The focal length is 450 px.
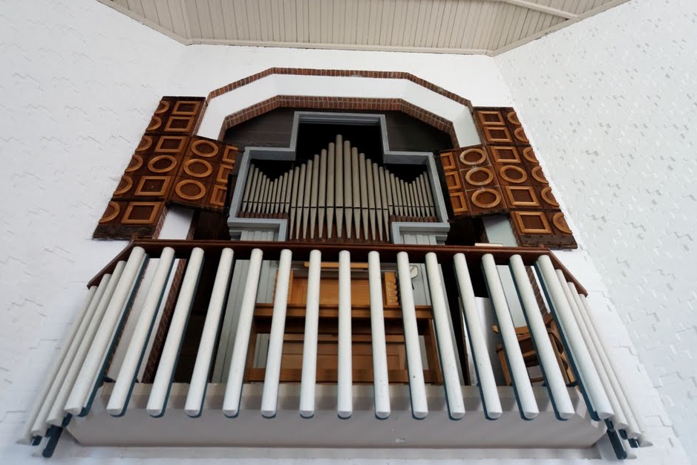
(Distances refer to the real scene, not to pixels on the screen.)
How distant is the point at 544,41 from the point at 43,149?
515cm

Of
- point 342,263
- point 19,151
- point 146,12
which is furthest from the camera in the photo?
point 146,12

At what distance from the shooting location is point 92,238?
3164 mm

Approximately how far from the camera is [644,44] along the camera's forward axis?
447 cm

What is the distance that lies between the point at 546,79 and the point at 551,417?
151 inches

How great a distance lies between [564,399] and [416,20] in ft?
15.7

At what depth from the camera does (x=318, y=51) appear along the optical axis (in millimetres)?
5403

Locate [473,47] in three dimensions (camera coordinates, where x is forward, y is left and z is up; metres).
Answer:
(5.53, -1.54, 2.26)

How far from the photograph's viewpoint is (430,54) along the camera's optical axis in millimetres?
5471

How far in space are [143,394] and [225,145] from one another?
267 cm

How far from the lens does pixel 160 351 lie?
2.85 metres

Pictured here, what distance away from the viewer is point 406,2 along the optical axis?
5.31 metres

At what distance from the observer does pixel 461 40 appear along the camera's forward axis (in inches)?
216

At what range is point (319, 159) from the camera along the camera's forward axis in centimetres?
464

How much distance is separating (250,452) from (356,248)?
1156 millimetres

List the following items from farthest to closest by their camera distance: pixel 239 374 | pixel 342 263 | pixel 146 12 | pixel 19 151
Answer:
pixel 146 12
pixel 19 151
pixel 342 263
pixel 239 374

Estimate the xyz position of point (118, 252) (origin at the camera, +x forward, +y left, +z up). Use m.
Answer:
(3.12, 1.61, -0.14)

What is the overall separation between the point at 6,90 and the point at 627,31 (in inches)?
223

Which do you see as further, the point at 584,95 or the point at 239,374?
the point at 584,95

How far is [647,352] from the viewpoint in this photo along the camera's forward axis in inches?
106

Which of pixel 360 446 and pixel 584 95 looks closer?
pixel 360 446

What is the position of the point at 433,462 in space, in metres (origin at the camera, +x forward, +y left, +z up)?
(2.20, -0.42, -1.13)
